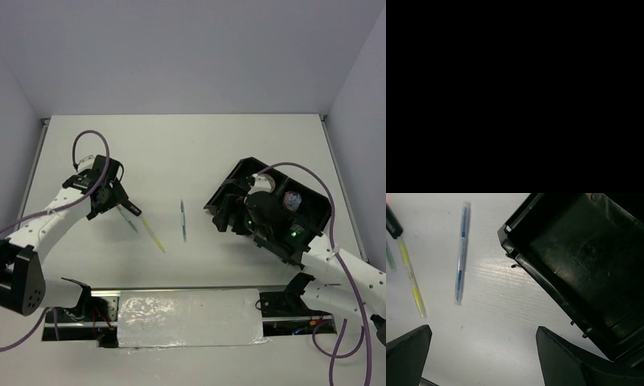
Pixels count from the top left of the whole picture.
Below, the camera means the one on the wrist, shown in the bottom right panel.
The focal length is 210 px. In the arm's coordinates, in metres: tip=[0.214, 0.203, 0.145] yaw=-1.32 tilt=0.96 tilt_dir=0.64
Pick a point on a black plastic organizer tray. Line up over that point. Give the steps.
Black plastic organizer tray: at (580, 259)
Where the gripper would land: (535, 318)
Offset right in the image ≈ 0.053 m
Offset up in the image ≈ 0.070 m
Image right, in the arm's axes = (cos(yaw), sin(yaw)) = (cos(-1.32), sin(-1.32)) = (0.248, -0.969)
Image up, in the arm's axes = (-sin(yaw), cos(yaw)) = (0.969, 0.248)
Move = offset right × image right + offset up × image up = 0.053 × (0.248, -0.969) + 0.070 × (0.969, 0.248) = (0.081, -0.034) m
New position = tip + move = (0.214, 0.203) + (0.081, -0.034) = (0.295, 0.169) m
Distance to move = √(0.081² + (-0.034)²) = 0.088 m
Lined up already (within 0.02 m)? 0.088 ≥ 0.02, so no
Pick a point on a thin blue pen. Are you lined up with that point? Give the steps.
Thin blue pen: at (461, 253)
Where the gripper would land: (535, 318)
Offset right in the image ≈ -0.112 m
Offset up in the image ≈ 0.093 m
Image right, in the arm's axes = (cos(yaw), sin(yaw)) = (cos(-1.32), sin(-1.32)) = (0.248, -0.969)
Image up, in the arm's axes = (-sin(yaw), cos(yaw)) = (0.969, 0.248)
Move = offset right × image right + offset up × image up = -0.112 × (0.248, -0.969) + 0.093 × (0.969, 0.248) = (0.062, 0.132) m
New position = tip + move = (0.214, 0.203) + (0.062, 0.132) = (0.276, 0.335) m
Distance to move = √(0.062² + 0.132²) = 0.146 m
Lined up (within 0.02 m)? 0.146 ≥ 0.02, so no
